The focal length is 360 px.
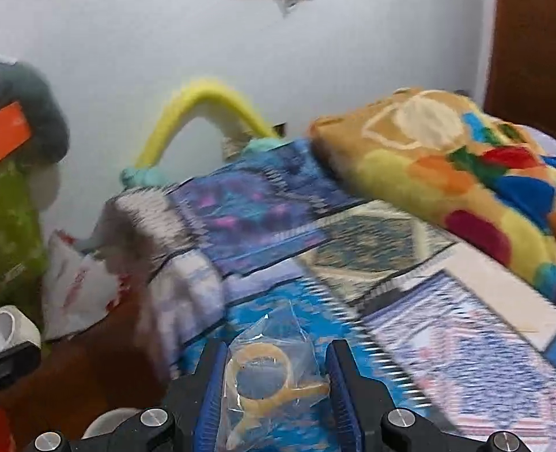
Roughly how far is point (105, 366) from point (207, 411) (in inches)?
38.31

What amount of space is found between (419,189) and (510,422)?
446 mm

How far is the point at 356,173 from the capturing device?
2.431 feet

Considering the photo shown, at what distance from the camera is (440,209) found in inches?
23.48

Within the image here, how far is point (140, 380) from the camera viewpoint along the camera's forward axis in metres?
0.83

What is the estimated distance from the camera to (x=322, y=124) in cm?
87.4

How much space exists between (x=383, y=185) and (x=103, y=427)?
0.73 m

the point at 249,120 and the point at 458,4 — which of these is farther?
the point at 458,4

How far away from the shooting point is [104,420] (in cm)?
55.3

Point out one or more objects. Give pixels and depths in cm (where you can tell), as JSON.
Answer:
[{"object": "crumpled clear plastic wrapper", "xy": [268, 372]}, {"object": "bright multicoloured blanket", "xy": [542, 205], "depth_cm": 52.8}]

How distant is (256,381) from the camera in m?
0.12

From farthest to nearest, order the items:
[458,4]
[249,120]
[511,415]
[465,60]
[465,60] → [458,4] → [249,120] → [511,415]

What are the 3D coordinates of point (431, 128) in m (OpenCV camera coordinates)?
(0.358, -0.236, 0.762)

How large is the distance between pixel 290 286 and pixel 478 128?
0.71 m

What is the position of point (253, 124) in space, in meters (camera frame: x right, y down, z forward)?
(-0.096, -0.401, 1.362)

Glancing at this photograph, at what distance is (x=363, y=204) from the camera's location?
2.084 feet

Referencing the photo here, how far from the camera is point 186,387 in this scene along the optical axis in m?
0.09

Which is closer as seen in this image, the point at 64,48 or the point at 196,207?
the point at 196,207
